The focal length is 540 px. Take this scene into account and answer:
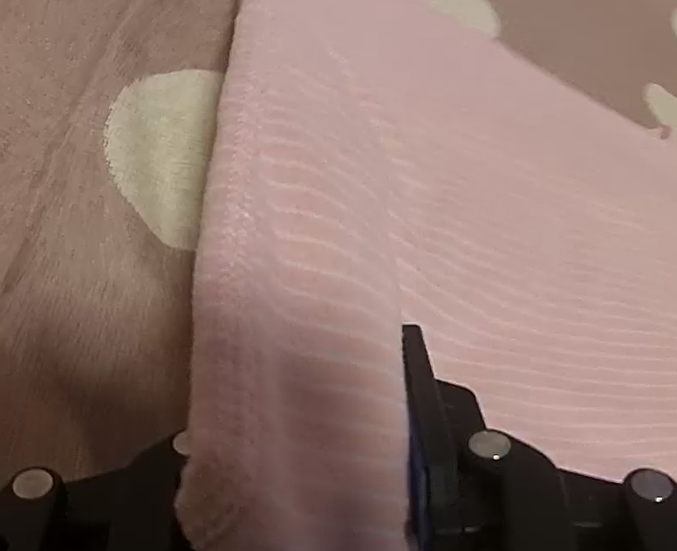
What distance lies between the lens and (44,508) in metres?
0.067

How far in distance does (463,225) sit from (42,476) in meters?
0.153

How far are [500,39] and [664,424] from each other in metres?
0.220

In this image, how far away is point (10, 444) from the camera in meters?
0.104

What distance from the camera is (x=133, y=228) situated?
141mm

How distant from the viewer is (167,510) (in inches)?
2.79

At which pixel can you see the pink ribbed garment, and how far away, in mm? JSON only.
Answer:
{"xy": [434, 179], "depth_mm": 190}

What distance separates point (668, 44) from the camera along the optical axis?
394mm

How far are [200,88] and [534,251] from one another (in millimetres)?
136

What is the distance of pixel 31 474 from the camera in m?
0.073

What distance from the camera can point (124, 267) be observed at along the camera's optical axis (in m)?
0.135

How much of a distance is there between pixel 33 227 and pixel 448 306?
12.5 cm

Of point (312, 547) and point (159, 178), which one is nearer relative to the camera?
point (312, 547)

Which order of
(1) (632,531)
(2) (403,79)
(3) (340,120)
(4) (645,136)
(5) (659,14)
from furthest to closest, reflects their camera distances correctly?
(5) (659,14)
(4) (645,136)
(2) (403,79)
(3) (340,120)
(1) (632,531)

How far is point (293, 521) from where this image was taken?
0.267 ft

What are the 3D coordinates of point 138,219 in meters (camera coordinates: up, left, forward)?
(0.015, 0.056, 0.142)

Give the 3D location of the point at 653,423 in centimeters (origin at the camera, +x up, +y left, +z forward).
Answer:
(-6.2, -12.3, 18.0)

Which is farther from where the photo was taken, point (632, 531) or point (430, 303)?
point (430, 303)
